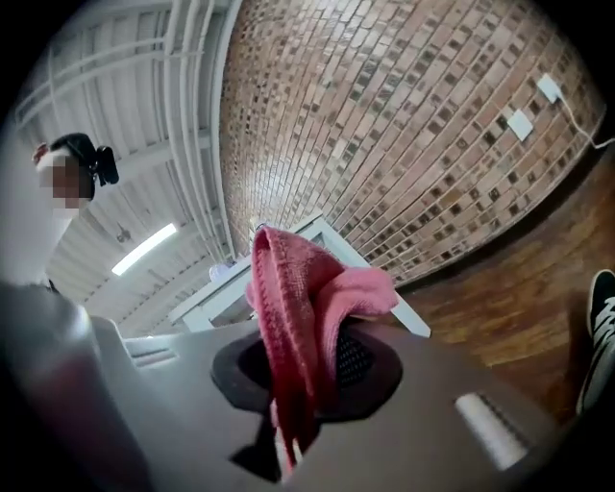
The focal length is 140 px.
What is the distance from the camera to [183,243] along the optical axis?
244.8 cm

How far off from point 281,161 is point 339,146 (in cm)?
49.0

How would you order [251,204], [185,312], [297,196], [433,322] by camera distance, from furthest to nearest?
[251,204] → [297,196] → [433,322] → [185,312]

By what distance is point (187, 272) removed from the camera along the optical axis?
10.775ft

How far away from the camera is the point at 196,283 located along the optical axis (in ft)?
11.420

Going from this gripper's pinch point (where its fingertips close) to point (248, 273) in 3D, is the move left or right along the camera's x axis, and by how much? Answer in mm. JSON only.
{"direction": "left", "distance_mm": 164}

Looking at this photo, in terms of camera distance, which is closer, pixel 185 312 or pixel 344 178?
pixel 185 312

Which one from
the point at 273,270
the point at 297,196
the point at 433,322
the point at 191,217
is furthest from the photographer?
the point at 191,217

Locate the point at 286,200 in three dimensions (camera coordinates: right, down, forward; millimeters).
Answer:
(-204, -341, 1167)

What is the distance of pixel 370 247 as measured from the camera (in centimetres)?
89.3

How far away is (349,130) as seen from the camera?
0.594 meters

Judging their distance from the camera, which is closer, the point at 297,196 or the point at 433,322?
the point at 433,322

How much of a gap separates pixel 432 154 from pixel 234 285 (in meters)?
0.841

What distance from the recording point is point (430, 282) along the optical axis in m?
0.709

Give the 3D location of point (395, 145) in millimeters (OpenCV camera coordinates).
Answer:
(366, -418, 512)

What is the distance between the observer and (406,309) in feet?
1.642

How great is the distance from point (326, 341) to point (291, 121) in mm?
1050

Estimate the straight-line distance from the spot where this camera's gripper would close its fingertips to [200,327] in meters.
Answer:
0.322

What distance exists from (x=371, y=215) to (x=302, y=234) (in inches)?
18.55

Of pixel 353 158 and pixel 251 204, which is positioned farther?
pixel 251 204

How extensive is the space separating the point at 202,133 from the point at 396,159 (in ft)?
7.518

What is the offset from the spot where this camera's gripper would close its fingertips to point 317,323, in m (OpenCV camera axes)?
(0.010, -0.007, -0.032)

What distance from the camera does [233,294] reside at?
0.326m

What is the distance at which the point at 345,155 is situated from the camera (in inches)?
26.78

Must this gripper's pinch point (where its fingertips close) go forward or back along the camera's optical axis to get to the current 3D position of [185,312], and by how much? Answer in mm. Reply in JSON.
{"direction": "forward", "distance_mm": 146}

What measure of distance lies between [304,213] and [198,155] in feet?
5.580

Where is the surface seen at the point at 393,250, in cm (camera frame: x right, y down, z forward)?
(48.6, 5.3, 79.1)
